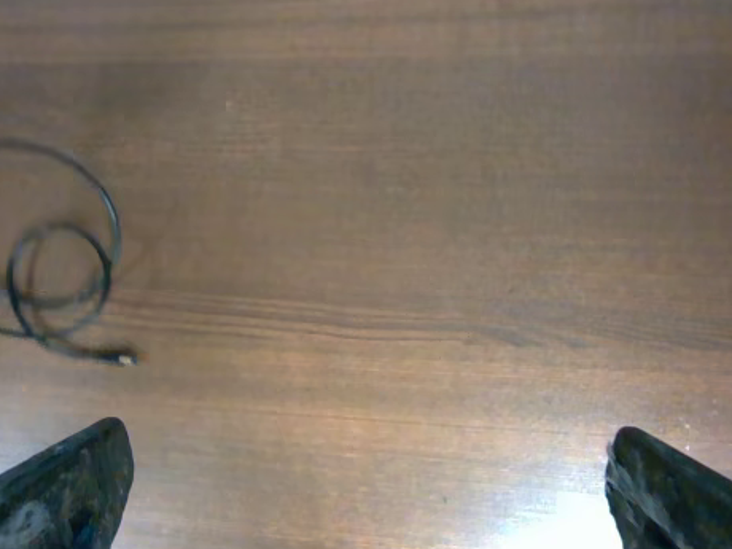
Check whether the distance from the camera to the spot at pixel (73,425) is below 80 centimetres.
Yes.
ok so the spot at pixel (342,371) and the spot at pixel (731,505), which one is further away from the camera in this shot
The spot at pixel (342,371).
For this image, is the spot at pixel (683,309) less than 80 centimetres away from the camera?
Yes.
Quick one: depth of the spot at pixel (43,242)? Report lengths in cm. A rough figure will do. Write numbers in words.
Fifty-two centimetres.
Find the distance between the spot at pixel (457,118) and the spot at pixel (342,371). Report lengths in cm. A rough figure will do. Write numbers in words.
Twenty-six centimetres.
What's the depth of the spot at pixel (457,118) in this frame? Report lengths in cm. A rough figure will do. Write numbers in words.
Forty-nine centimetres.
